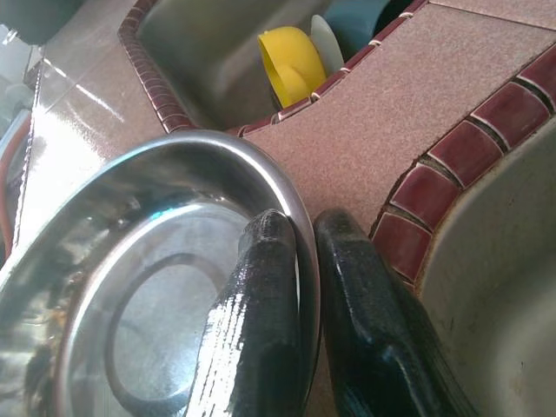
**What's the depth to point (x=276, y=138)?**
16.0 centimetres

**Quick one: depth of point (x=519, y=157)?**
11.4 centimetres

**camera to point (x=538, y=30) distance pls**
12.1 centimetres

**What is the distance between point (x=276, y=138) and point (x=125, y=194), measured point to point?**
7.5 centimetres

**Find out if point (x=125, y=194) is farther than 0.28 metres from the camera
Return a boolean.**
false

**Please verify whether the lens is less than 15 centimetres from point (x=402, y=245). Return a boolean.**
true

